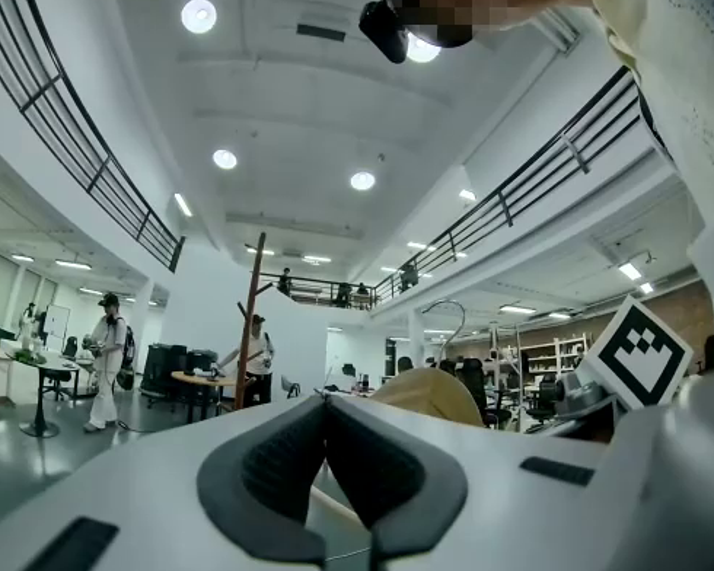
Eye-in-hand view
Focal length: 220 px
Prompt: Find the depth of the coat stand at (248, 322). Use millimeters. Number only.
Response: 841

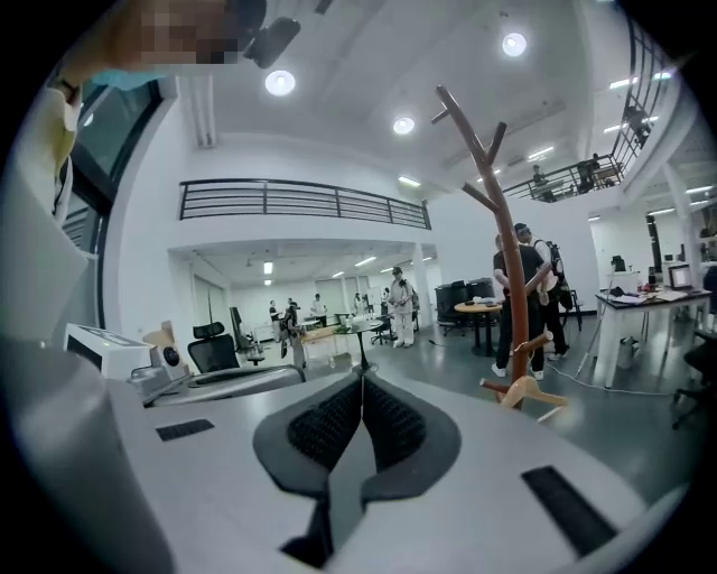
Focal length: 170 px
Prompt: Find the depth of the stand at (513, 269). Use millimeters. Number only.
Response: 264

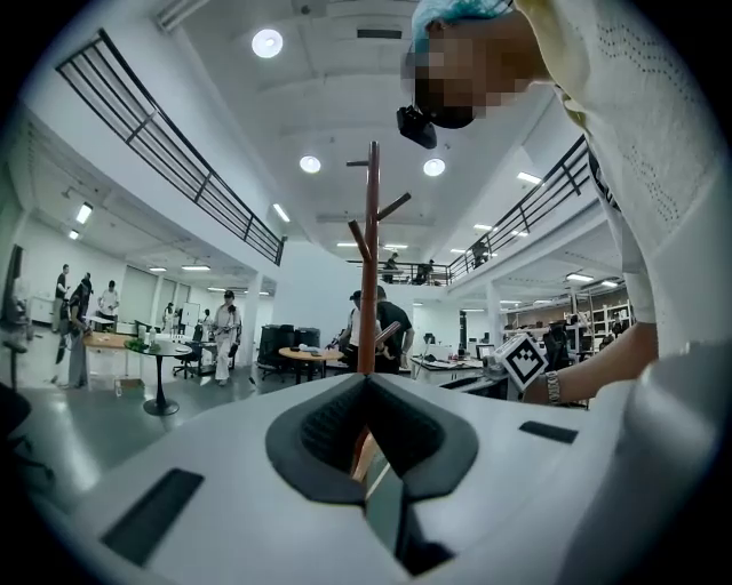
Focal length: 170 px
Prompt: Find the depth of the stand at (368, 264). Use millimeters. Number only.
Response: 359

